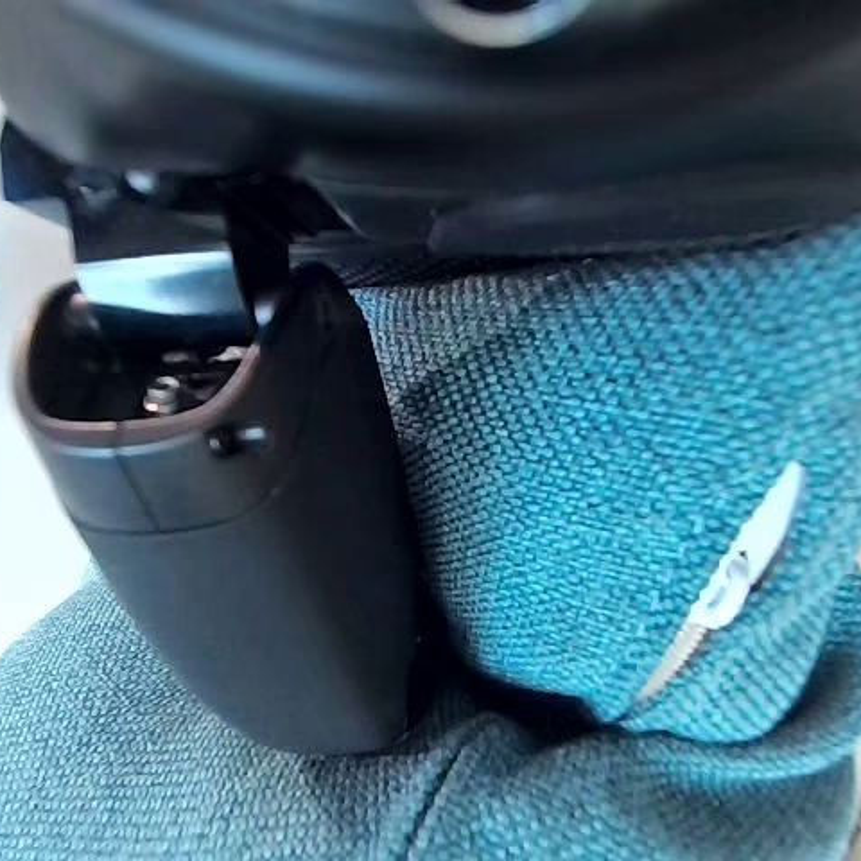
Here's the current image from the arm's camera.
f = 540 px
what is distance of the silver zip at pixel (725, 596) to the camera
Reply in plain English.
The estimated depth of the silver zip at pixel (725, 596) from the camera is 0.06m.
